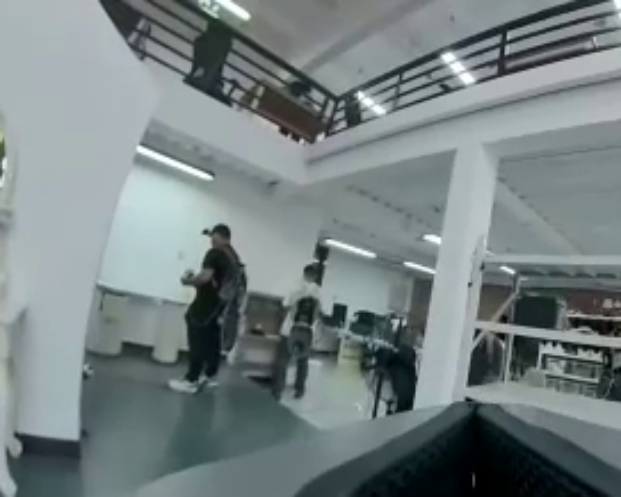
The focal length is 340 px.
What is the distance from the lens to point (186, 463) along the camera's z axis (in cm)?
206.3

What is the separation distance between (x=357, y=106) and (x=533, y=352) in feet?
18.445

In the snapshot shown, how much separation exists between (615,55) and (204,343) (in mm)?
4107

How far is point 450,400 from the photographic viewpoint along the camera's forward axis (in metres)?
1.896

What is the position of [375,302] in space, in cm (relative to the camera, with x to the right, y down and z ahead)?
(122.9, 106.7, 679.7)

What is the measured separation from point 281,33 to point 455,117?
577.6 centimetres

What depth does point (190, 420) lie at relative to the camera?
2.783m

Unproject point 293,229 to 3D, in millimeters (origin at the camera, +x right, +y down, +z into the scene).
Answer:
(-257, -287, 5416)

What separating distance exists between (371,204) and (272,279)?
1.779 m

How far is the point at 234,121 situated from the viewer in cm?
374.6

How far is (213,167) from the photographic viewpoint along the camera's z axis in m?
4.856

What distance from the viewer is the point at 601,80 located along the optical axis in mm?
1343

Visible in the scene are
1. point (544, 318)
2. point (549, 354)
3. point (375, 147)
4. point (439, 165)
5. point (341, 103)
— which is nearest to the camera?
point (544, 318)

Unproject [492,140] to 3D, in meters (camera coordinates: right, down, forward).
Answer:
(1.136, -0.731, 1.971)

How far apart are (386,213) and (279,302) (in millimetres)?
2036

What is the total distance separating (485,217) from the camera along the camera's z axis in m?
2.072

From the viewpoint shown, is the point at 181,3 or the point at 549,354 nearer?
the point at 181,3

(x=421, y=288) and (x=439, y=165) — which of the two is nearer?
(x=439, y=165)

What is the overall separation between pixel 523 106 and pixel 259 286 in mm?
4209

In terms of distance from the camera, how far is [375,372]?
106.61 inches

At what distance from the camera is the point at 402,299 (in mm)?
6666

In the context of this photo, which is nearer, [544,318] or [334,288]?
[544,318]

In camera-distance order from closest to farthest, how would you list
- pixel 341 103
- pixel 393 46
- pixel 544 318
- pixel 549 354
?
pixel 544 318 < pixel 341 103 < pixel 549 354 < pixel 393 46
